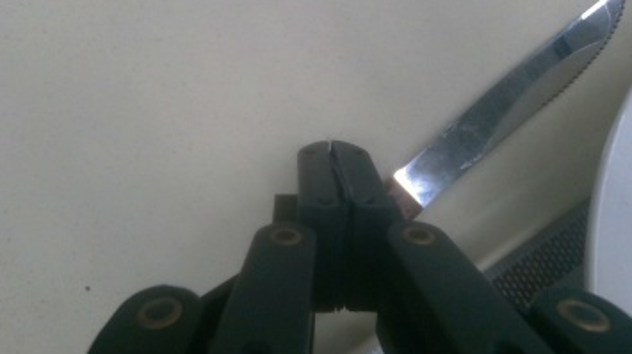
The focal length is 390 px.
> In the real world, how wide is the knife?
0.015 m.
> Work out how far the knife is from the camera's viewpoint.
0.129 m.
